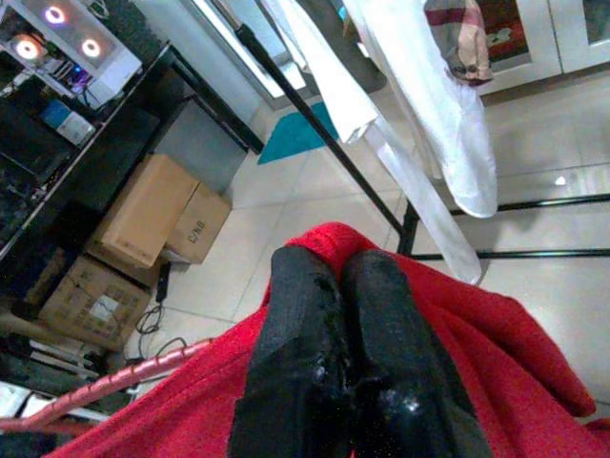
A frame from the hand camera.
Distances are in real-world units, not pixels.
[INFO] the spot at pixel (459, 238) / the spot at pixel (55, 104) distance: 1432 mm
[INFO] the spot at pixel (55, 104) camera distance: 1370 mm
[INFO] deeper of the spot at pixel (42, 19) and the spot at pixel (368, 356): the spot at pixel (42, 19)
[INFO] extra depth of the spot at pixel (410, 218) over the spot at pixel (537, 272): 267 mm
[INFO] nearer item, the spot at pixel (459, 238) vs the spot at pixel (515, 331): the spot at pixel (515, 331)
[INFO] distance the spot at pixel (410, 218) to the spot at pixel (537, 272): 362 mm
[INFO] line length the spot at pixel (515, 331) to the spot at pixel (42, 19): 1645 mm
